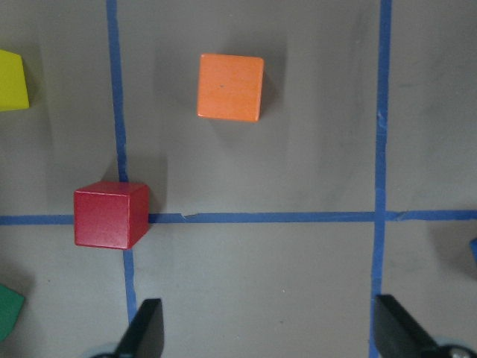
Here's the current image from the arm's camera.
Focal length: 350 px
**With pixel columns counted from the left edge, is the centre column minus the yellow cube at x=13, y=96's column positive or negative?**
positive

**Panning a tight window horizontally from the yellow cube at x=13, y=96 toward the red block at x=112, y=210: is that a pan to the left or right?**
right

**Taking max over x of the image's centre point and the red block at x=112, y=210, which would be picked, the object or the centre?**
the centre

